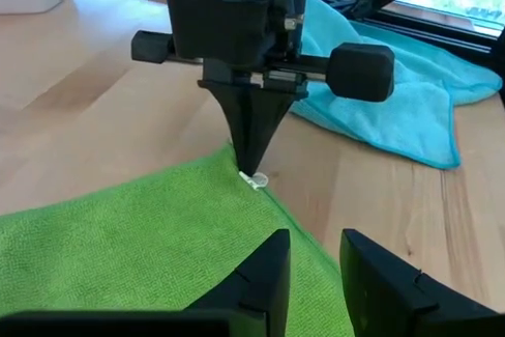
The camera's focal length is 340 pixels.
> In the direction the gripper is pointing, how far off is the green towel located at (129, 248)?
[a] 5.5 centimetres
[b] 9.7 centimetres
[b]
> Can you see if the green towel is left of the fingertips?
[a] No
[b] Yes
[b]
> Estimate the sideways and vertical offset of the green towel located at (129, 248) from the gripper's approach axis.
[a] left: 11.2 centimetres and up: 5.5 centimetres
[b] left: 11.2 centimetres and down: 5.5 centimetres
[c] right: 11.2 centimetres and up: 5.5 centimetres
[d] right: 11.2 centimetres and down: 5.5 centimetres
[b]
